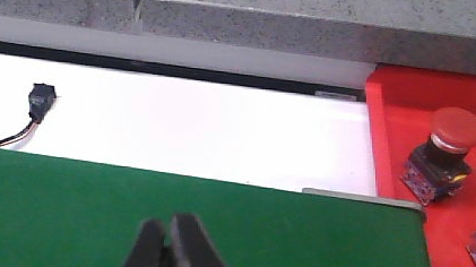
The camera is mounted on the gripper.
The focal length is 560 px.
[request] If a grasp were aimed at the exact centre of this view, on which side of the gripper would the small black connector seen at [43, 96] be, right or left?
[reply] left
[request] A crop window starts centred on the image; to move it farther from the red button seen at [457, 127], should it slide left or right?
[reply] left
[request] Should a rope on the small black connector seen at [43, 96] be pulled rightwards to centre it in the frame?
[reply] yes
